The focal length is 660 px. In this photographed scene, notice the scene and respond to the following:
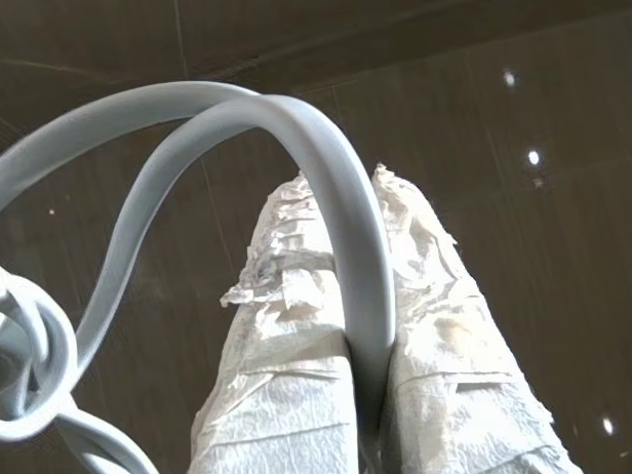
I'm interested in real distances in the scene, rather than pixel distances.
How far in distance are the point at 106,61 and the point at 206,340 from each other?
56.0cm

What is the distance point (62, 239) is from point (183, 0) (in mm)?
564

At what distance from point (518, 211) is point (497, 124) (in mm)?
185

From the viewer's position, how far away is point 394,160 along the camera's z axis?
1.34m

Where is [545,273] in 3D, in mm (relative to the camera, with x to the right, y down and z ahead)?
(467, 76, 1365)

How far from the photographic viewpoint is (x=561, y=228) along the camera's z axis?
1378 millimetres

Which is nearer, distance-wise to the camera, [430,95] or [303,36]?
[303,36]

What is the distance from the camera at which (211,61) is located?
106.0 centimetres

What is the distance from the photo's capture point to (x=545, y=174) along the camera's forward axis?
1.39 meters

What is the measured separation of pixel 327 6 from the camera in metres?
0.99

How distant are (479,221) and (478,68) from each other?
1.039 ft

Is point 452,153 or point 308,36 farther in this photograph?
point 452,153

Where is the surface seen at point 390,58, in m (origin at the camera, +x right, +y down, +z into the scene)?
(0.147, -0.350, 1.316)

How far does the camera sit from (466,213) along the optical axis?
1360mm

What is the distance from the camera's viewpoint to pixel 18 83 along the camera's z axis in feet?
2.98

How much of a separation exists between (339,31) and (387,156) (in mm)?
324

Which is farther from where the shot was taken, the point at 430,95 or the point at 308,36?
the point at 430,95

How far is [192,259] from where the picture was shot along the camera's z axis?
1281mm

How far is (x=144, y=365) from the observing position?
1237 millimetres

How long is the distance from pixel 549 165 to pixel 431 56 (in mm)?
332

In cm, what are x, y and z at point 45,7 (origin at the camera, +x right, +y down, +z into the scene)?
(-31.2, -26.4, 75.4)
